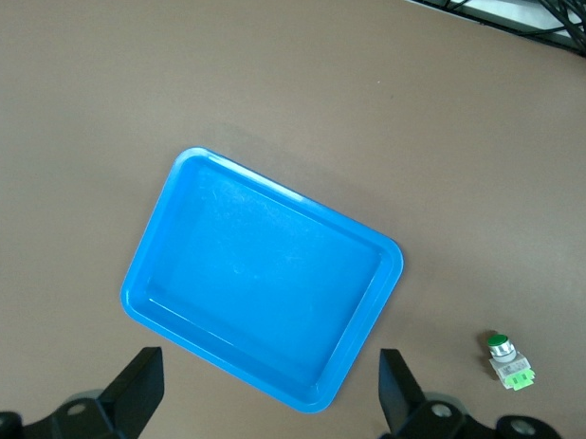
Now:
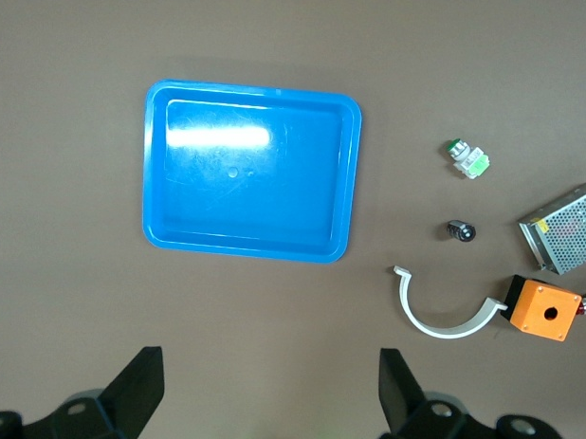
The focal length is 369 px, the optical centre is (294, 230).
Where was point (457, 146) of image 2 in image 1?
[502, 346]
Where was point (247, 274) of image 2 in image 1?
[211, 380]
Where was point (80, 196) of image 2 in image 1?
[73, 226]
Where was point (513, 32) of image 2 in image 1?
out of view
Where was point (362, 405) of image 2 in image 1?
out of view
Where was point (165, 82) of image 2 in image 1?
[203, 149]
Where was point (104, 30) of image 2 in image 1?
[165, 72]
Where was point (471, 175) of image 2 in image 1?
[506, 385]
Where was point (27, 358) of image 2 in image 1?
out of view
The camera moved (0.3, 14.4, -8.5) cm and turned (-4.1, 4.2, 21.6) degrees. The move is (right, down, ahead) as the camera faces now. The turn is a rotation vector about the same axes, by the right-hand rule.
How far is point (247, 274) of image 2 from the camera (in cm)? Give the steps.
Same point in image 1: (211, 380)
Lens distortion: small
Without the rotation = (211, 380) rotated by (4.1, -4.2, -21.6) degrees = (241, 377)
Shift in y = 377 - 274 = 103 px
Pixels from centre = 377 - 230 = 147 px
Depth = (focal length · move down - pixels from centre · move ahead) / shift = (369 · 14.4 - 147 · (-8.5)) / 103 = (5313.6 - (-1249.5)) / 103 = 6563.1 / 103 = 63.7 cm
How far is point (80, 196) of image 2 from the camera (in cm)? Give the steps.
Same point in image 1: (73, 226)
Lens distortion: small
Without the rotation = (73, 226) rotated by (4.1, -4.2, -21.6) degrees = (46, 290)
Shift in y = 290 - 196 = 94 px
Pixels from centre = 290 - 230 = 60 px
Depth = (focal length · move down - pixels from centre · move ahead) / shift = (369 · 14.4 - 60 · (-8.5)) / 94 = (5313.6 - (-510)) / 94 = 5823.6 / 94 = 62.0 cm
